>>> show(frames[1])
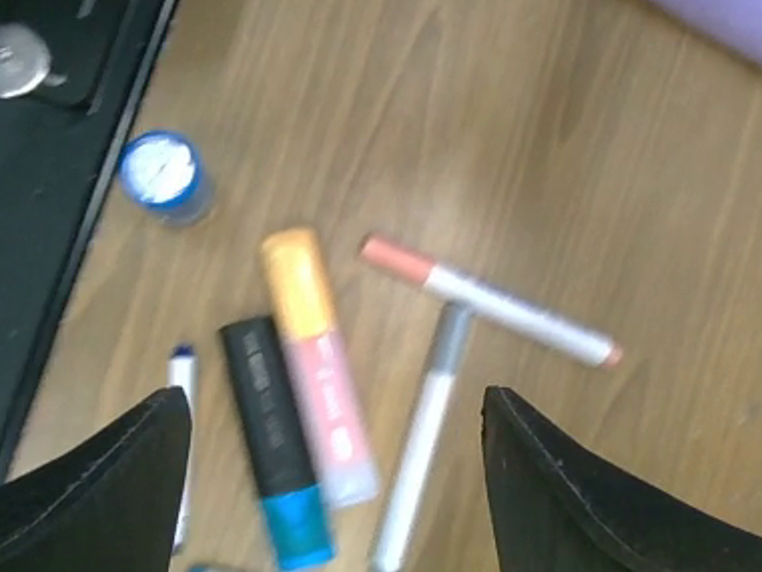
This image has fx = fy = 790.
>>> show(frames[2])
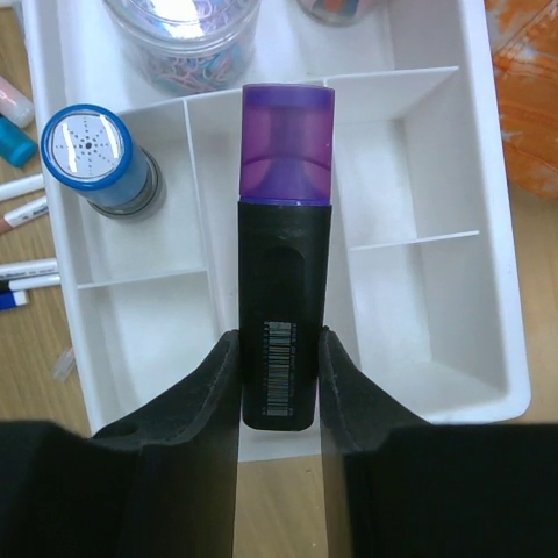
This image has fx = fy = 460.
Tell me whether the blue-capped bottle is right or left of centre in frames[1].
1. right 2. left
2.
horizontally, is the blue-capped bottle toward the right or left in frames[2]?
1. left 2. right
1.
